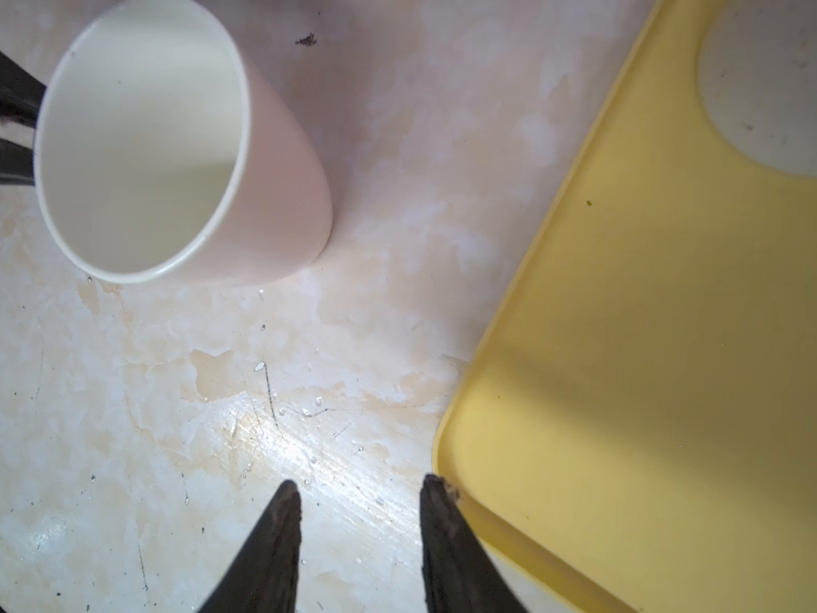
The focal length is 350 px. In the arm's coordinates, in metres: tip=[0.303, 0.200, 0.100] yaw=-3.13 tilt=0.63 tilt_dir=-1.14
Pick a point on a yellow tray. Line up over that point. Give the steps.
Yellow tray: pixel (683, 352)
Going straight down, the gripper lands at: (403, 420)
Offset right in the picture: about 0.118 m
Offset up in the picture: about 0.035 m
Picture right, in the arm's axes = (cos(yaw), sin(yaw)) = (cos(-3.13), sin(-3.13)) = (-1.000, -0.012)
Picture up, in the arm's axes = (-sin(yaw), cos(yaw)) = (0.012, -1.000)
Move = offset right * picture right + offset up * picture up = 0.118 * (-1.000, -0.012) + 0.035 * (0.012, -1.000) = (-0.118, -0.036) m
Goal = tip + move = (0.303, 0.200) + (-0.118, -0.036) = (0.185, 0.164) m
Distance to move = sqrt((-0.118)^2 + (-0.036)^2) = 0.123 m
Lined up to begin with (within 0.02 m)? 0.123 >= 0.02, so no
